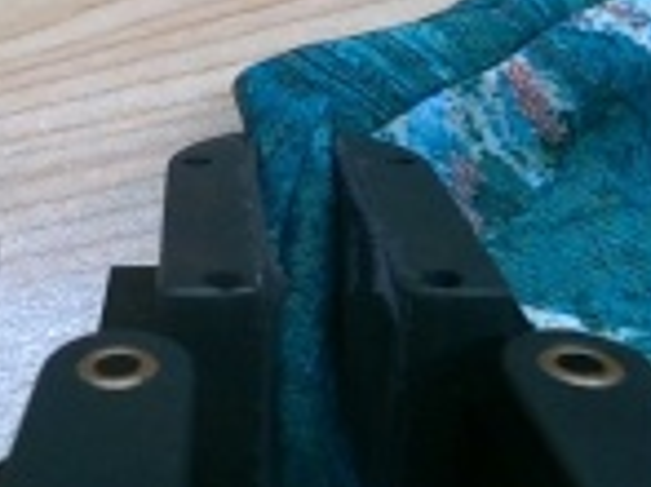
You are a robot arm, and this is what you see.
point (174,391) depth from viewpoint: 7 cm
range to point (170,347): 7 cm
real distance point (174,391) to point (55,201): 6 cm
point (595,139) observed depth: 11 cm
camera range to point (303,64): 11 cm
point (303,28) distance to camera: 13 cm
